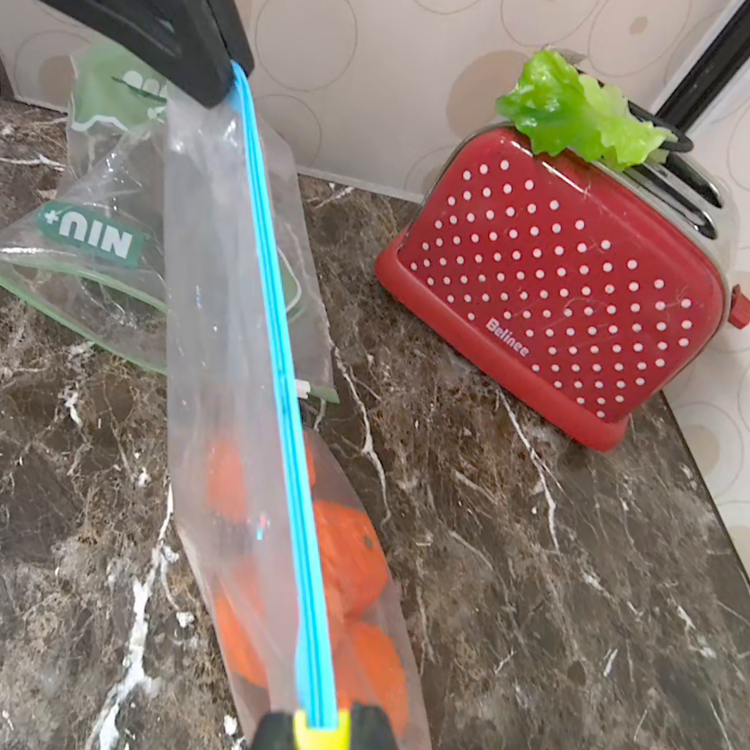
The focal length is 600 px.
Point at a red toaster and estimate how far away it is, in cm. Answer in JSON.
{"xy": [560, 262], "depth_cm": 47.9}
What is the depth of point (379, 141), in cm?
71.4
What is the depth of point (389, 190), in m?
0.77
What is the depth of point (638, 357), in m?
0.49
